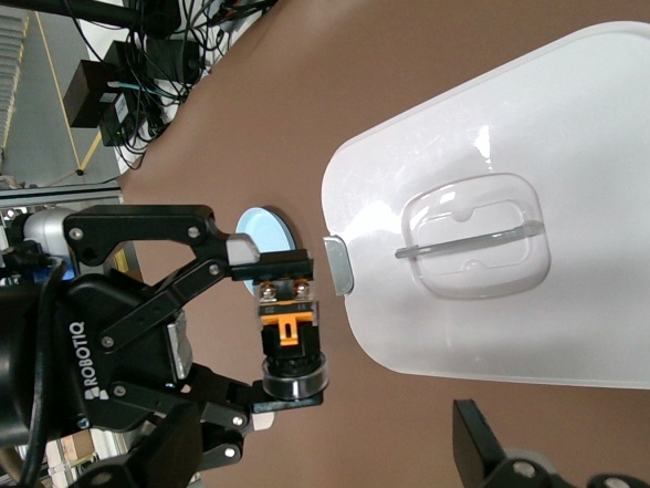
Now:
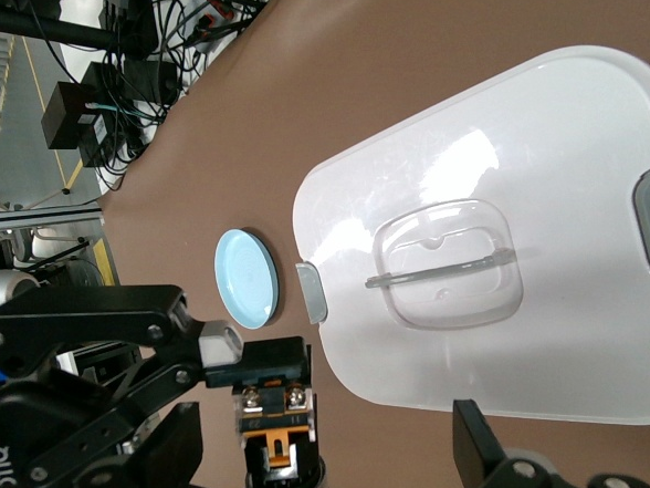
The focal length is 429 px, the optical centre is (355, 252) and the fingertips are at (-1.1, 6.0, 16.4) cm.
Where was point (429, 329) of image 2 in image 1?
[454, 299]
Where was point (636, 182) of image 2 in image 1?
out of view
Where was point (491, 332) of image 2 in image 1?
[515, 302]
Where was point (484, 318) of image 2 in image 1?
[510, 288]
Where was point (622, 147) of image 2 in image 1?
out of view
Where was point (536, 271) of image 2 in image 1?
[564, 243]
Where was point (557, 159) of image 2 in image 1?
[590, 134]
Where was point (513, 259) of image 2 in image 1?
[542, 231]
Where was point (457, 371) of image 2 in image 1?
[479, 339]
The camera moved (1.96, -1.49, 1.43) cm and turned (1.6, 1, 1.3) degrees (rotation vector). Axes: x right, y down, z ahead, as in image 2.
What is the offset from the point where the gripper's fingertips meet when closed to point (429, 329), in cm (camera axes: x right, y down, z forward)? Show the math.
In image 1: (454, 299)
Lens distortion: small
Corrected for the turn = (454, 299) rotated by (-1.6, -1, -1.3) degrees = (448, 309)
Shift in y = 309 - 329 = -20 px
Pixels from centre = 309 - 252 = 57 px
Depth = (focal length × move down - pixels from centre × move ahead) / shift = (429 × (-1.49) - 57 × 1.43) / (-20) = (-639.21 - 81.51) / (-20) = -720.72 / (-20) = 36.0 cm
Right of the camera = (x - centre x) × depth / focal length = (429 - 355) × 36.0 / 429 = 6.2 cm
Down from the camera = (y - centre y) × depth / focal length = (329 - 252) × 36.0 / 429 = 6.5 cm
Offset = (right, down, depth) - fingertips = (6.2, 6.5, 36.0) - (-1.1, 6.0, 16.4) = (7.3, 0.5, 19.6) cm
Between the fingers? no
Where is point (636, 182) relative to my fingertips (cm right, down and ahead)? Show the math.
In image 1: out of view, so can't triangulate
Depth ≈ 24.2 cm
Right of the camera ≈ 16.0 cm
Down from the camera ≈ -4.0 cm
Offset = (right, down, depth) - fingertips = (16.0, -4.0, 24.2) - (-1.1, 6.0, 16.4) = (17.1, -10.0, 7.8) cm
Between the fingers? no
